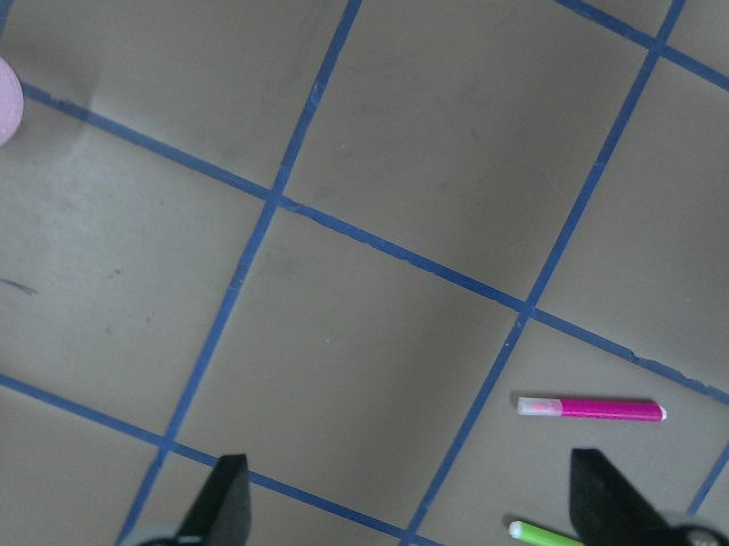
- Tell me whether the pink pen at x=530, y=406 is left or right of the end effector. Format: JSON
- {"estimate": "right"}
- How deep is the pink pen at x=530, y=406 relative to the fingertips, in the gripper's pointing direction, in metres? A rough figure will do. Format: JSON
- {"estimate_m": 0.30}
